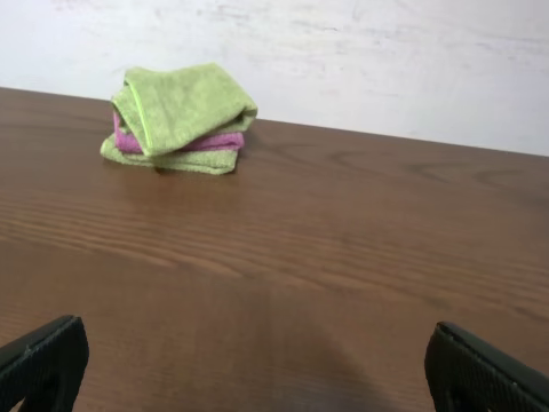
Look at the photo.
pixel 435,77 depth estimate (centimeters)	59.5
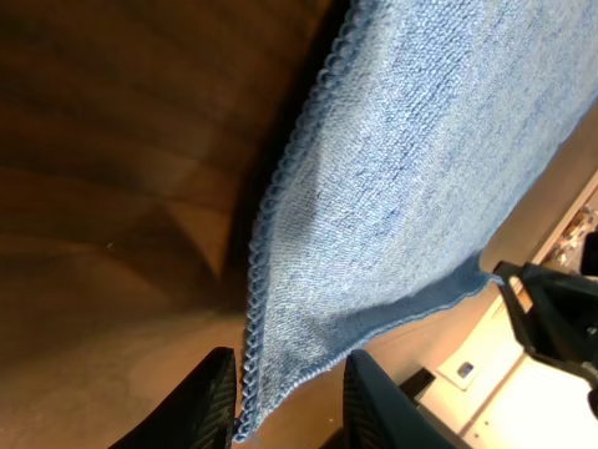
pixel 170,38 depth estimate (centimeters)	5.8
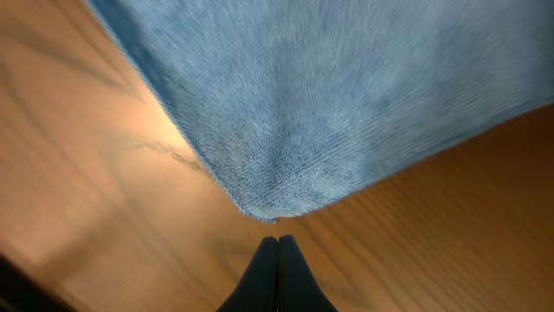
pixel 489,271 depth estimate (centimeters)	15.8
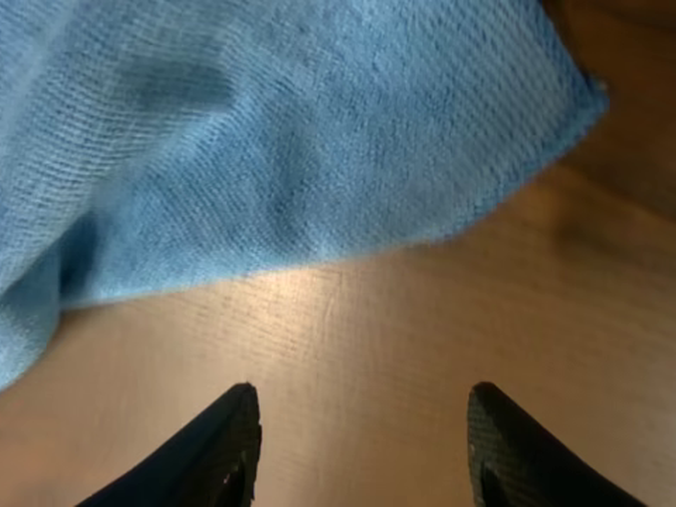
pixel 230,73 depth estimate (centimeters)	10.8
